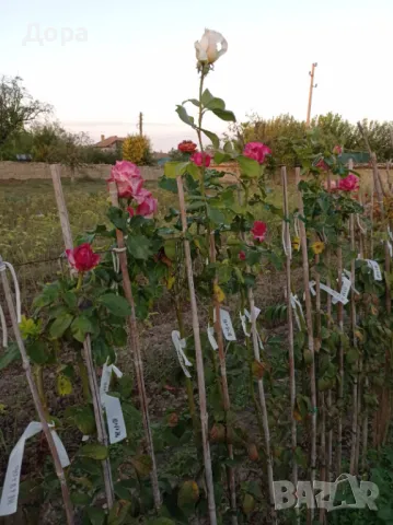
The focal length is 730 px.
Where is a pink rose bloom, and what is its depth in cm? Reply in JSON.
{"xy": [126, 178], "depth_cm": 186.9}
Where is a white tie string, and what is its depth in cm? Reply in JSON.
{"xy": [285, 242], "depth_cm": 245.2}
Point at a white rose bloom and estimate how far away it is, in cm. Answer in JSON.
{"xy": [210, 47], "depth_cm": 187.4}
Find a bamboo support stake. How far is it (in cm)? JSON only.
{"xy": [87, 341], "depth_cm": 188.4}
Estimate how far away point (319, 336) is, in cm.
265.9
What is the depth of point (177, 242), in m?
2.056
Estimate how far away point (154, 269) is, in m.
2.089
